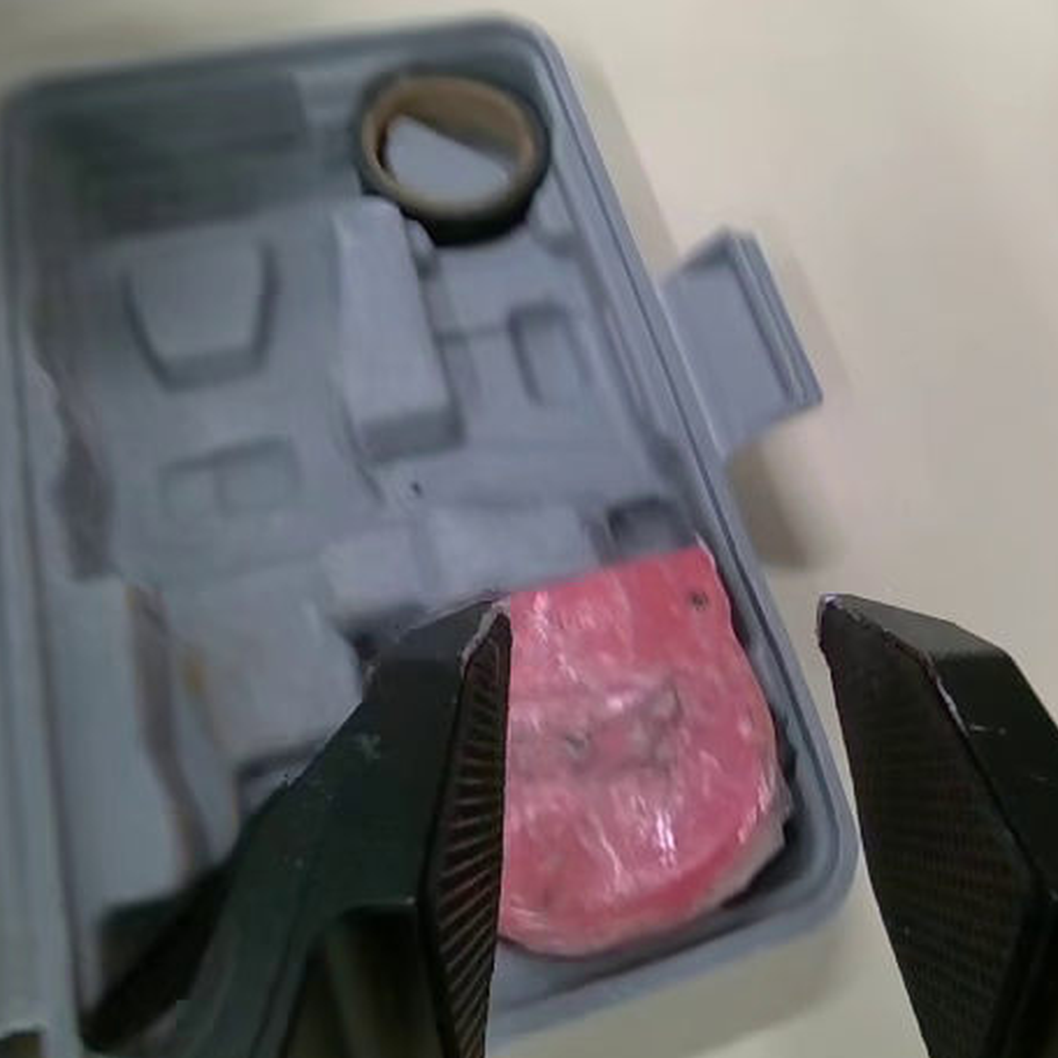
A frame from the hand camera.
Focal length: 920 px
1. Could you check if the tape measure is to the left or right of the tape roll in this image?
Right.
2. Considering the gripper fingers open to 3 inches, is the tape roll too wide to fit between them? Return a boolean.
False
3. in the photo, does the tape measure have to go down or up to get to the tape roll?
Up.
